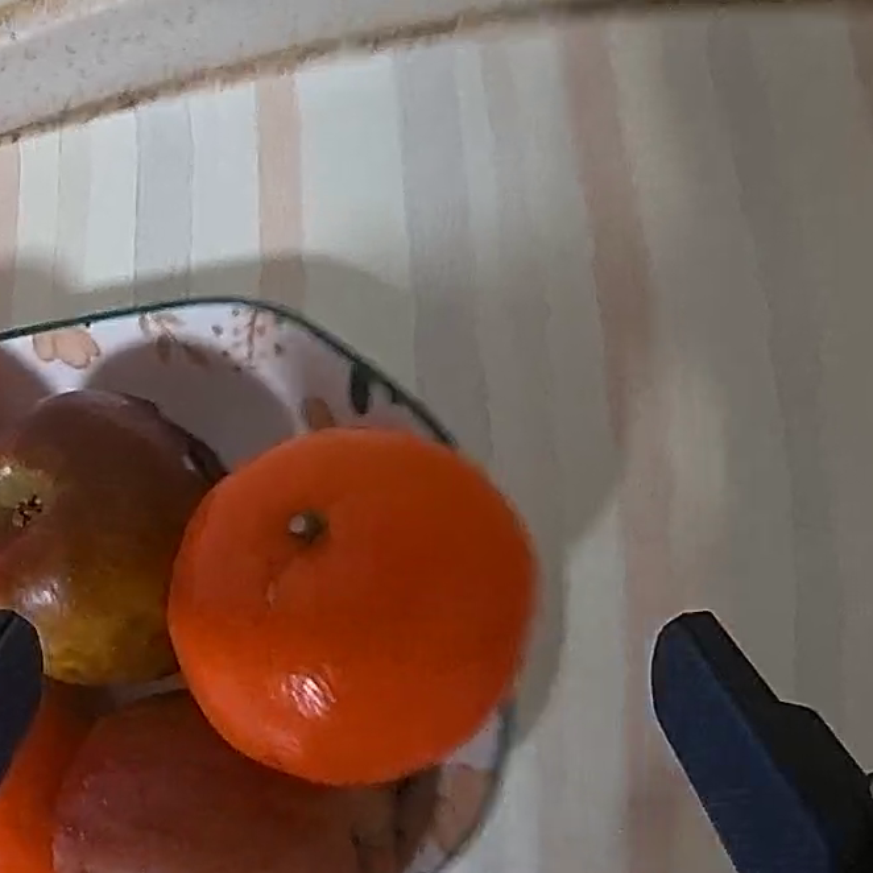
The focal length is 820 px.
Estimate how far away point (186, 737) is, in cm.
14.1
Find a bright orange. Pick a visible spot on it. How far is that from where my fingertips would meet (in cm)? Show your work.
Where the fingertips would meet: pixel (349, 622), depth: about 12.9 cm
Bright orange: pixel (352, 579), depth: about 11.8 cm
Ahead = object depth - fingertip depth = 11.8 - 12.9 = -1.1 cm
Right of the fingertips: about 0.0 cm
Down from the fingertips: about -1.0 cm
Total distance = sqrt(ahead^2 + right^2 + down^2) = sqrt((-1.1)^2 + 0.0^2 + (-1.0)^2) = 1.5 cm
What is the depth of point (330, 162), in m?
0.21
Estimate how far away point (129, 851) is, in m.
0.13
